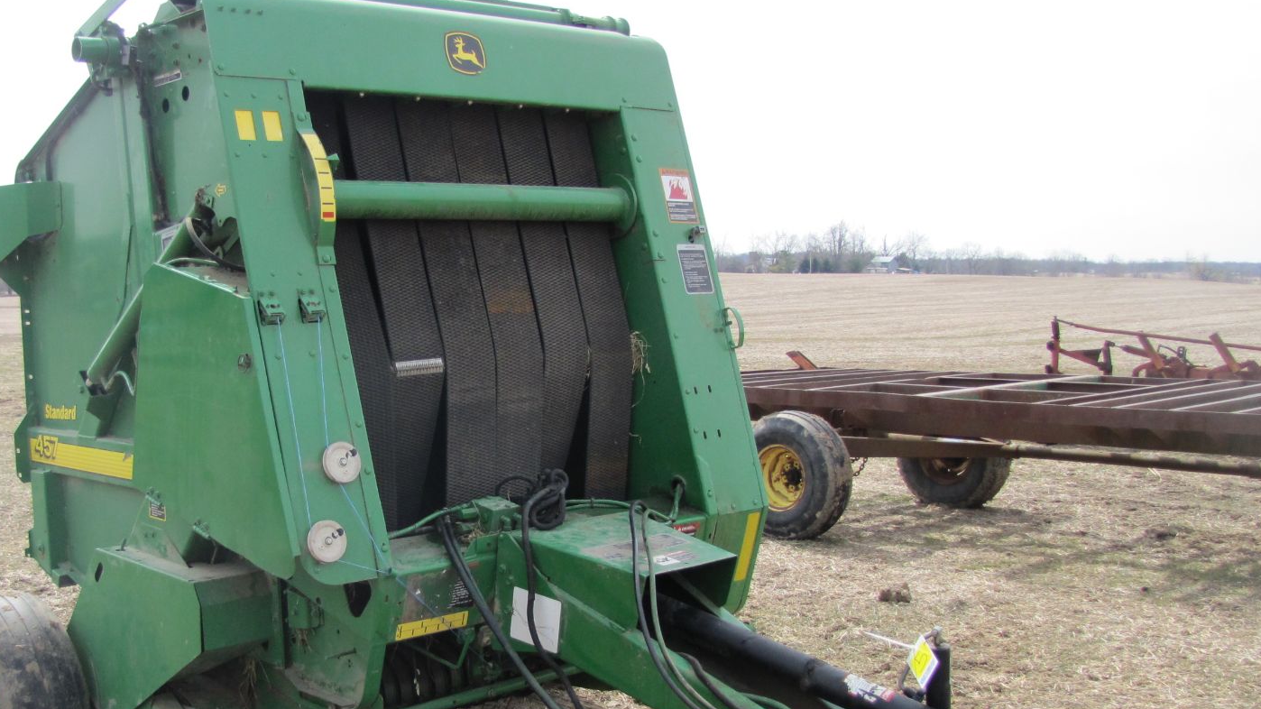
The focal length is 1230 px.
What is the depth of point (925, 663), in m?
3.090
